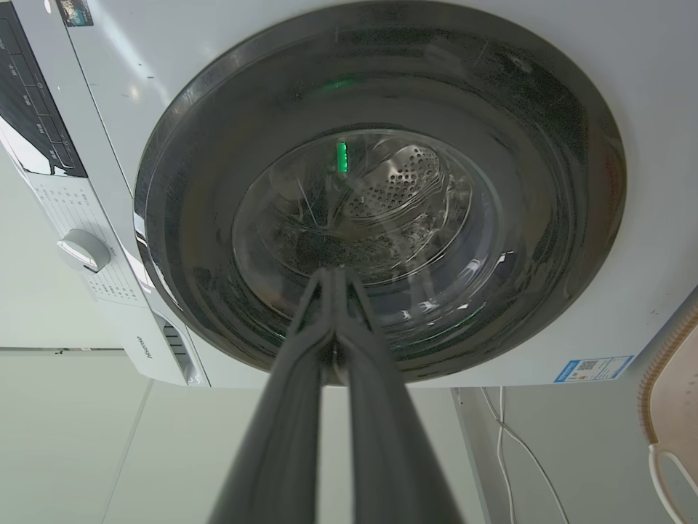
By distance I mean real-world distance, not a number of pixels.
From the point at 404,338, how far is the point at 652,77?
39.3 cm

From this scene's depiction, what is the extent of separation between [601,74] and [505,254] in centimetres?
18.9

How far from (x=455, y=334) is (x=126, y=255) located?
0.44m

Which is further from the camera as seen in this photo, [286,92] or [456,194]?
[456,194]

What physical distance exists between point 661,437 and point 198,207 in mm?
596

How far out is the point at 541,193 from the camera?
14.12 inches

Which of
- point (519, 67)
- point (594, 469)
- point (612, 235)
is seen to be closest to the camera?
point (519, 67)

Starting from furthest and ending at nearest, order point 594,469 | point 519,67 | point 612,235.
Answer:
point 594,469 → point 612,235 → point 519,67

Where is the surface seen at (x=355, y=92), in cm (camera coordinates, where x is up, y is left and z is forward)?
(13.6, -0.5, 28.5)

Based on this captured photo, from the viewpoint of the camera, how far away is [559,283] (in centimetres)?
42.5

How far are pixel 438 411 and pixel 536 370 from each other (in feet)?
2.88

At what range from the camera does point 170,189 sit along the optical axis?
1.040 feet

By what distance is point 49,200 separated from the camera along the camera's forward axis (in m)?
0.38

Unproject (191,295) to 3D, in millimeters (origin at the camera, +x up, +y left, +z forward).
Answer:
(-39, 186, 414)

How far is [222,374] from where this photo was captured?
0.57 m

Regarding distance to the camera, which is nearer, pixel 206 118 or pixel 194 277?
pixel 206 118

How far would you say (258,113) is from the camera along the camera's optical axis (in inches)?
11.25

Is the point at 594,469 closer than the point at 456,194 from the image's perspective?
No

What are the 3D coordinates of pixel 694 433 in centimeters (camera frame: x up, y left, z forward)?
(-20.6, -41.5, 43.5)

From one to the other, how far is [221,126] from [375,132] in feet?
0.43

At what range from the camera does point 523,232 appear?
0.39 meters

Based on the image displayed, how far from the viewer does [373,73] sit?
0.27m

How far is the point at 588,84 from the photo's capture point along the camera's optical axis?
28.1 cm
